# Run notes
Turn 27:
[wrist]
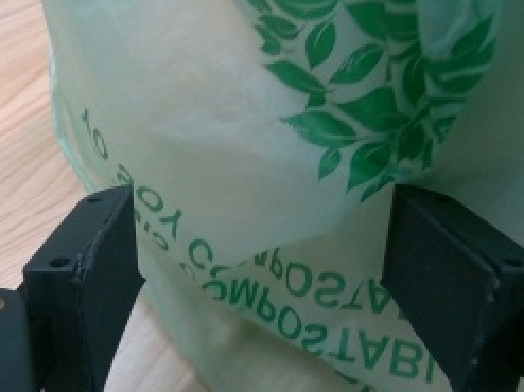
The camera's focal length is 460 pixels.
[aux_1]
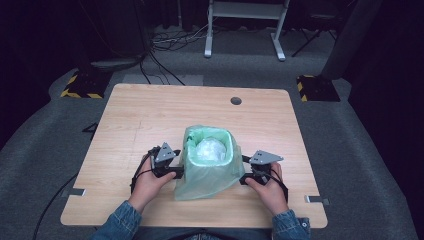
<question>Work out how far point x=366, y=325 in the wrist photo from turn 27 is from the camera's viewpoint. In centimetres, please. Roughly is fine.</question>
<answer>10 centimetres</answer>
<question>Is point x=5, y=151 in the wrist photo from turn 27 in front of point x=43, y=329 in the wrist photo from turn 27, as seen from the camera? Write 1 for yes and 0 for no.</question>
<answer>0</answer>
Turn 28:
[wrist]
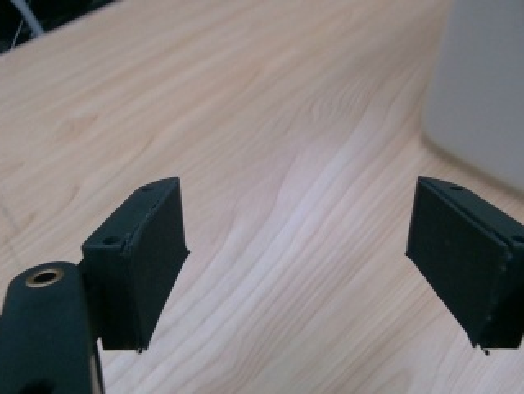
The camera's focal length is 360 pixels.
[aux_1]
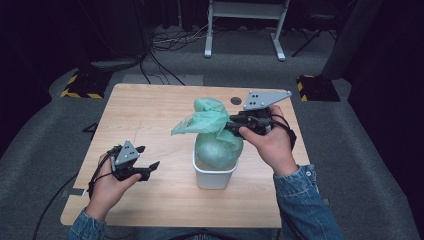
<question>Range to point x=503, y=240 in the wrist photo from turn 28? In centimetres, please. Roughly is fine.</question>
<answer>7 centimetres</answer>
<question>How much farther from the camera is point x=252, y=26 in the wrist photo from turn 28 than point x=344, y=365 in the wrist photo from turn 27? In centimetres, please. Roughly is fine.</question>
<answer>25 centimetres</answer>
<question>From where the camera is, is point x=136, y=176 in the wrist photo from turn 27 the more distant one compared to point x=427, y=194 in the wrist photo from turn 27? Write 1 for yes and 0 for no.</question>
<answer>1</answer>
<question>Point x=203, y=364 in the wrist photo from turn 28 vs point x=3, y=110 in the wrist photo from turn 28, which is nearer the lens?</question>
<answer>point x=203, y=364 in the wrist photo from turn 28</answer>
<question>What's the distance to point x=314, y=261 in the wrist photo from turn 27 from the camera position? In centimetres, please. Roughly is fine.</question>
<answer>10 centimetres</answer>
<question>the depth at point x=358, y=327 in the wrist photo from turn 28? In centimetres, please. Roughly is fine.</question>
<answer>18 centimetres</answer>
